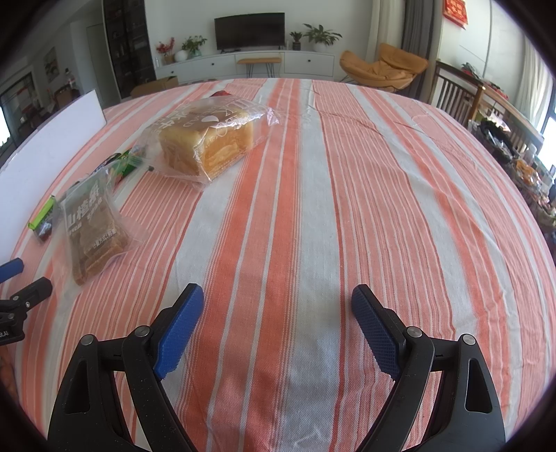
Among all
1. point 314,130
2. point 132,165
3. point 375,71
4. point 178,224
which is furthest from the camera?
point 375,71

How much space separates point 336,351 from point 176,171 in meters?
0.170

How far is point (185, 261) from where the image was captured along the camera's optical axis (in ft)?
0.421

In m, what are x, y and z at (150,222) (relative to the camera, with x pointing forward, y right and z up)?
(0.150, -0.099, 0.006)

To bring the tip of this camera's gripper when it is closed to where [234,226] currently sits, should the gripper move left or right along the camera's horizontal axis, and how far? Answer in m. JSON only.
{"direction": "left", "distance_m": 0.029}

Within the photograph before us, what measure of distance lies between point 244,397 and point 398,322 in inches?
3.13

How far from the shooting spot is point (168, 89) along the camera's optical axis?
1.992 metres

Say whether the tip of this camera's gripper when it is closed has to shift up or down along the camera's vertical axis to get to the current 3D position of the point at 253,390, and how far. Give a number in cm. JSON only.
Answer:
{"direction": "down", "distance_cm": 4.2}

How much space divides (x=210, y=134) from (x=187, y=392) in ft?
0.552

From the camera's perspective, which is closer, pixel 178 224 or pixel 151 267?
pixel 151 267

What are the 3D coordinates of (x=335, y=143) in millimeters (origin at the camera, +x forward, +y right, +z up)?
(212, 66, 93)

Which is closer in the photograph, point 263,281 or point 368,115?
point 263,281

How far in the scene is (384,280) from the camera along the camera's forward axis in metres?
0.117

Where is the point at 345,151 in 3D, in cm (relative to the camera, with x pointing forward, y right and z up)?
(20.2, 7.2, 8.1)

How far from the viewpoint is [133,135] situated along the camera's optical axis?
26.1 cm

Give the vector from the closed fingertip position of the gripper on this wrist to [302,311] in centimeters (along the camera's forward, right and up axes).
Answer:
(-2.0, 1.4, -0.7)

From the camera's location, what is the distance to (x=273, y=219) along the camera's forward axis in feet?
0.486

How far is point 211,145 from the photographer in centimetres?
15.0

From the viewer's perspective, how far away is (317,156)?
196 mm

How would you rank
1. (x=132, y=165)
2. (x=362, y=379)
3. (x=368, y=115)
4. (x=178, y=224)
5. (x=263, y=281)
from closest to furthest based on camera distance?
1. (x=362, y=379)
2. (x=263, y=281)
3. (x=178, y=224)
4. (x=132, y=165)
5. (x=368, y=115)

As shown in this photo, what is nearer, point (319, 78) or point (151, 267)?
point (151, 267)

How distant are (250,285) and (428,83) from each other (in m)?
2.451

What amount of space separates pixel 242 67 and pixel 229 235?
2.715 m

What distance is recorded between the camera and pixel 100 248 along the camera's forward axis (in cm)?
11.4

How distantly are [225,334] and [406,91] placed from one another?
256.4 centimetres

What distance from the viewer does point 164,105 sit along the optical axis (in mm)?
337

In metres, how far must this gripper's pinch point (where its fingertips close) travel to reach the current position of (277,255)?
0.021
